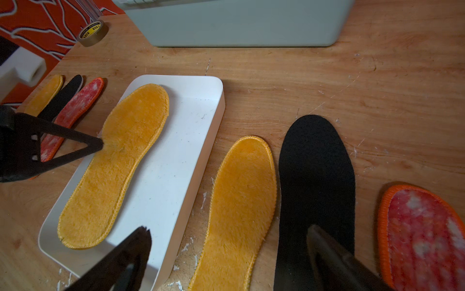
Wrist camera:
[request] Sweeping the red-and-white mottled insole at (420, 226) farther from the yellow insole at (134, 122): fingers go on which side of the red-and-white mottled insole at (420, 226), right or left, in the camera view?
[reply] Left
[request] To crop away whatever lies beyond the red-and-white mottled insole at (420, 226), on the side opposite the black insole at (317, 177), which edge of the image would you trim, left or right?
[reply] Right
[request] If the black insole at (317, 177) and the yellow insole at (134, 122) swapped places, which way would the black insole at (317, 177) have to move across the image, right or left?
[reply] Left
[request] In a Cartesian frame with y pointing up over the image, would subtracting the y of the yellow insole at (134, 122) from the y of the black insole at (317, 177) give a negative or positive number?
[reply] Negative
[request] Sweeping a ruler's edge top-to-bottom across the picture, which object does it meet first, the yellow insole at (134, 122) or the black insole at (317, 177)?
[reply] The yellow insole
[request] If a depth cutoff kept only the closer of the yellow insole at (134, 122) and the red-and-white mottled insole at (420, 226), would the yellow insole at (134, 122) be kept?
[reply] No
